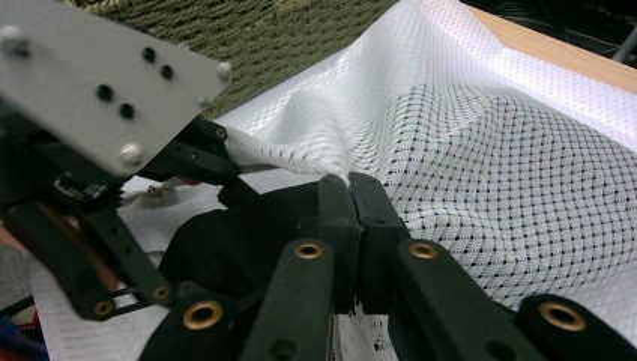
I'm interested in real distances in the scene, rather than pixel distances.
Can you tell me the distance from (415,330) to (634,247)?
0.527ft

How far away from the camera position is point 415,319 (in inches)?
2.53

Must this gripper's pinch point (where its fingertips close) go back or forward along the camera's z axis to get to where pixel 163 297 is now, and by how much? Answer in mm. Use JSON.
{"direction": "forward", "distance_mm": 25}

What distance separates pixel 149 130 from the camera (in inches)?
3.96

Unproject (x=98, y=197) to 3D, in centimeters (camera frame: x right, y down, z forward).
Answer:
(-8.9, 0.7, 13.1)

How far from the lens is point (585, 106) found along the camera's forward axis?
0.304 m

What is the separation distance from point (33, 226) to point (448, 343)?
142 millimetres

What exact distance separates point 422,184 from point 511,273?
0.055m

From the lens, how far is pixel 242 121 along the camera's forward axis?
30.8 cm

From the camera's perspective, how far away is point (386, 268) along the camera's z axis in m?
0.078

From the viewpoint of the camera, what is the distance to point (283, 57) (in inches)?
13.06

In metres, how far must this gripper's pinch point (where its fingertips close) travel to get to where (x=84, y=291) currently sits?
0.108

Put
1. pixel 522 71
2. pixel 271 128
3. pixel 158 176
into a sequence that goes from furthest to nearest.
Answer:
pixel 522 71
pixel 271 128
pixel 158 176

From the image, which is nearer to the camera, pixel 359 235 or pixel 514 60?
pixel 359 235

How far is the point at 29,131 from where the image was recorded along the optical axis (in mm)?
111

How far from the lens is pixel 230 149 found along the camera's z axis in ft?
0.596

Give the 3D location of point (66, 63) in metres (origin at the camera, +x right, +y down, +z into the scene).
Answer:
(-0.067, -0.031, 0.086)

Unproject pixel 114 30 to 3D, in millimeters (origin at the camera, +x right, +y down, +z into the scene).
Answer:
(-60, -44, 96)

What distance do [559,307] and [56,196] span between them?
15.9 cm

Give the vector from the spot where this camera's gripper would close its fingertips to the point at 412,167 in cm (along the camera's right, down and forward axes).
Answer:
(3.5, -1.2, 4.1)

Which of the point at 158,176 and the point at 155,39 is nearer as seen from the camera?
the point at 155,39

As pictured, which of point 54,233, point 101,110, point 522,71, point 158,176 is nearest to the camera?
point 101,110

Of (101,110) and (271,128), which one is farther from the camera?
(271,128)

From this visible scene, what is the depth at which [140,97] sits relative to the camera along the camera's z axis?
0.100 metres

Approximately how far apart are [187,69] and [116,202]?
6.9 centimetres

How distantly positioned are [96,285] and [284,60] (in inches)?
10.54

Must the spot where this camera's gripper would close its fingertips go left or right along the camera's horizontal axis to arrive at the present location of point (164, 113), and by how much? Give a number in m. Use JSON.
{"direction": "left", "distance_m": 0.058}
